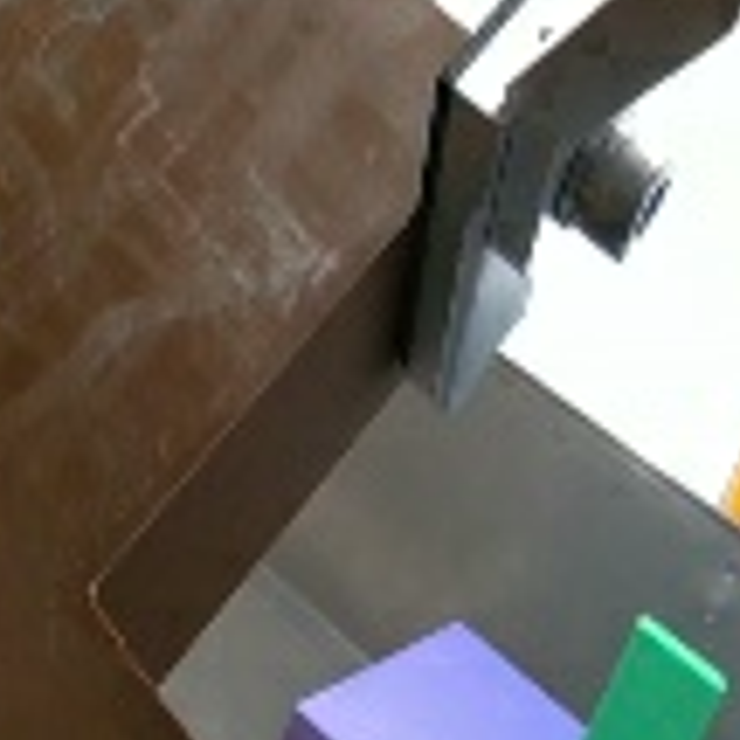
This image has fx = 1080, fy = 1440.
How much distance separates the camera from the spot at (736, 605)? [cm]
57.9 centimeters
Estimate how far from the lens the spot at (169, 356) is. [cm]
10.0 centimeters
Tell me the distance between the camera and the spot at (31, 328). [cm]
10.0 centimeters
